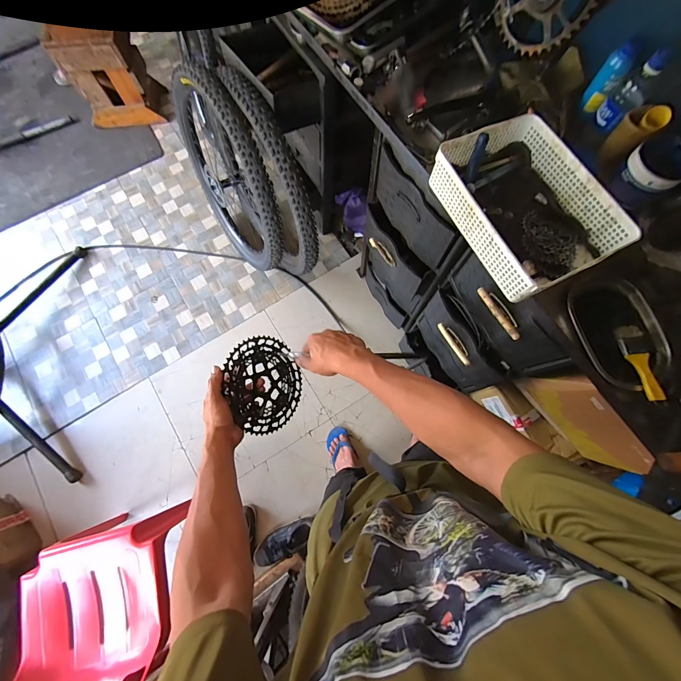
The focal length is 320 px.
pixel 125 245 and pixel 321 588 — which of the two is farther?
pixel 125 245

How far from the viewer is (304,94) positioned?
96.8 centimetres

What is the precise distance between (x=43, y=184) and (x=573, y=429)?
2569 mm

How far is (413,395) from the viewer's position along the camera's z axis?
1.380ft

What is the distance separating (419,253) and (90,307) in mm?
1542

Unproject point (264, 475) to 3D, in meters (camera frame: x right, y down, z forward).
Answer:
(-0.323, 0.571, 1.358)

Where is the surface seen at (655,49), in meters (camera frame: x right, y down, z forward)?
(0.562, -0.520, 0.574)

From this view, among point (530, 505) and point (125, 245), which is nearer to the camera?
point (530, 505)

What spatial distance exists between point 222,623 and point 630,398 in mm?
691

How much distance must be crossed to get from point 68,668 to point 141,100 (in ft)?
7.394

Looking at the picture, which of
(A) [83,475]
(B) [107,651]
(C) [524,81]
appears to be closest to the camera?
(C) [524,81]

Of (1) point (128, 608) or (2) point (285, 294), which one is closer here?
(1) point (128, 608)

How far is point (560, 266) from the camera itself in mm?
616

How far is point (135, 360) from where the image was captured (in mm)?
1472

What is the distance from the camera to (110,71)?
1.517 m

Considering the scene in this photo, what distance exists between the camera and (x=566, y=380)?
73.4 cm

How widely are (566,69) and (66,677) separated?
1922 millimetres

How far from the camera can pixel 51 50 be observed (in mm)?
1405

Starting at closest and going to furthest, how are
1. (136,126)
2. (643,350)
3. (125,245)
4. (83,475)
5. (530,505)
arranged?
1. (530,505)
2. (643,350)
3. (83,475)
4. (125,245)
5. (136,126)

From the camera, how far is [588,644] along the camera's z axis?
168 mm

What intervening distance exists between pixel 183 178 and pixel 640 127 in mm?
1837

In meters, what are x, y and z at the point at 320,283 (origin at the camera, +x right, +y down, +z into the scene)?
(-0.100, -0.278, 1.570)

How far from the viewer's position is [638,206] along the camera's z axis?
0.692 metres
